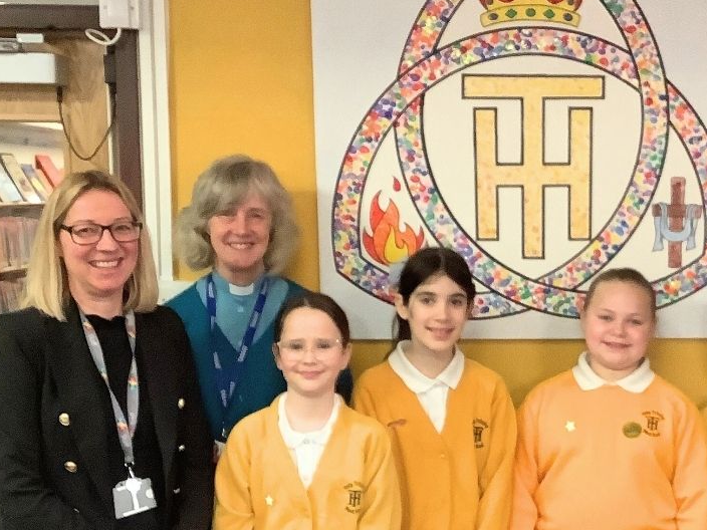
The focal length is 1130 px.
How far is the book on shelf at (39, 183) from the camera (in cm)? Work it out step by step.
Edge pixels: (25, 163), (44, 203)
Real span ≈ 12.0 cm
Span in the image = sqrt((44 - 25)^2 + (203 - 163)^2) = 44 px
Depth = focal length * real span / span in the image = 1130 * 12.0 / 44 = 308.2 cm
